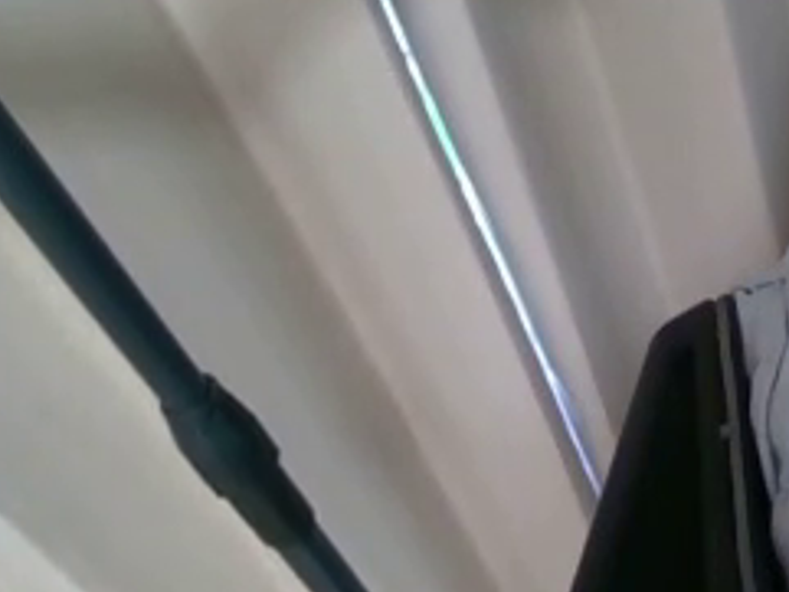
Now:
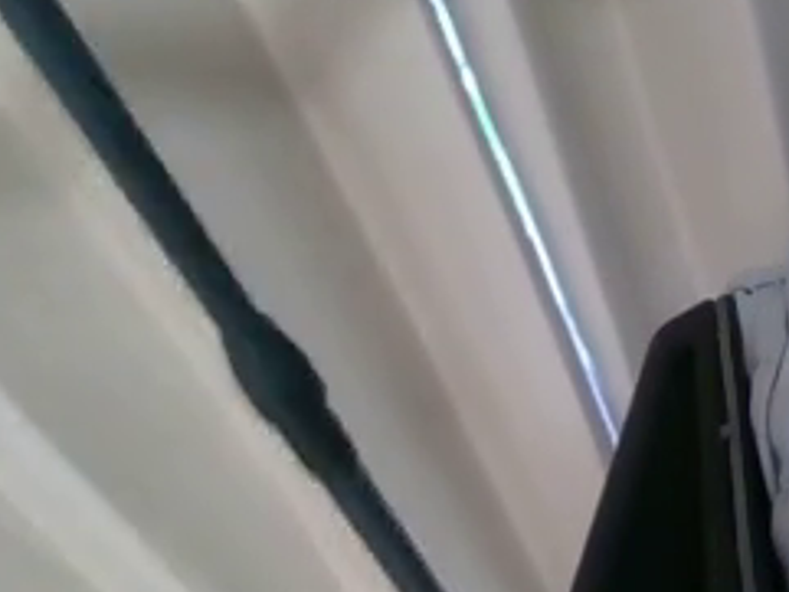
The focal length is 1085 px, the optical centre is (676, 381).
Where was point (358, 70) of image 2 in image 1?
[303, 85]
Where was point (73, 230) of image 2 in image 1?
out of view
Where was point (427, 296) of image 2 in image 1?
[382, 319]
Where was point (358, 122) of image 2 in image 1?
[305, 140]
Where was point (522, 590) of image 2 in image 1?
out of view
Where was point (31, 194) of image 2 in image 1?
out of view
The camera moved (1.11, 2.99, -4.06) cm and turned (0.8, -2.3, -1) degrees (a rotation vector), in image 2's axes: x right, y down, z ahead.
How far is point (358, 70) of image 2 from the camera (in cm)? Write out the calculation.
In image 1: (303, 85)
Lens distortion: small
Without the rotation = (303, 85) rotated by (-0.8, 2.3, 1) degrees = (357, 99)
Shift in y = 99 - 70 = 29 px
Pixels from centre = 99 - 381 = -282 px
Depth = (focal length · move down - pixels from centre · move ahead) / shift = (1085 · 2.99 - (-282) · (-4.06)) / 29 = (3244.15 - 1144.92) / 29 = 2099.23 / 29 = 72.4 cm
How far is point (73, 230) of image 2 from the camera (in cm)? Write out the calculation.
In image 1: out of view, so can't triangulate
Depth ≈ 74.4 cm
